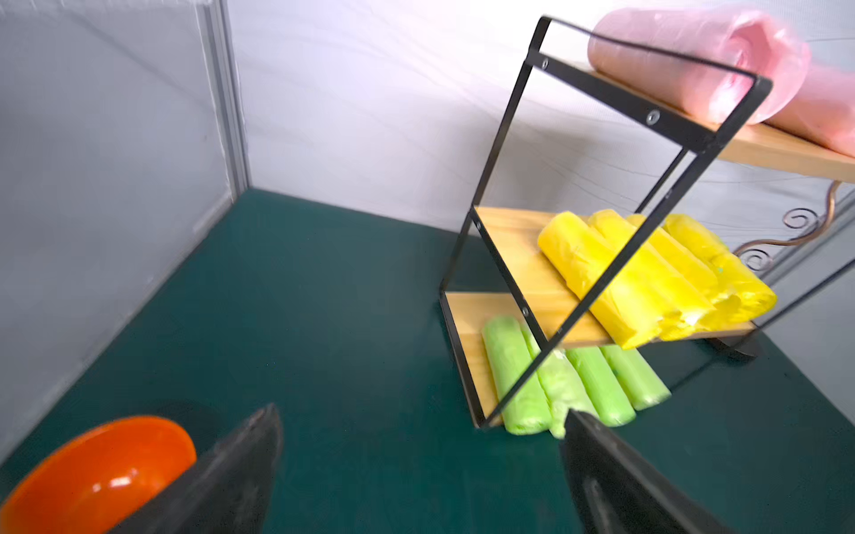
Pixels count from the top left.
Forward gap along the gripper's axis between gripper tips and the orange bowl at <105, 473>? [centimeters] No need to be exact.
8
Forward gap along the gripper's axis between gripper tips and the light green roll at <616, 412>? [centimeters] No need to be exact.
18
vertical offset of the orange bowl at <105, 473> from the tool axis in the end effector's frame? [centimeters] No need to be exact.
17 down
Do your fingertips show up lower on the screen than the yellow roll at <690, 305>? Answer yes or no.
Yes
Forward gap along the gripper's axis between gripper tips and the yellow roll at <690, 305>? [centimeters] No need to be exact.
15
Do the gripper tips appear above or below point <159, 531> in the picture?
Above
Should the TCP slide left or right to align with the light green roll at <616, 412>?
right
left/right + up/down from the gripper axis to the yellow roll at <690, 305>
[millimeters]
232 to the right / 63 down
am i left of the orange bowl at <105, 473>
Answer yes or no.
No
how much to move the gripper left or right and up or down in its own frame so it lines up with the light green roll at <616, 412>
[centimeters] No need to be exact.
23 to the right / 23 down
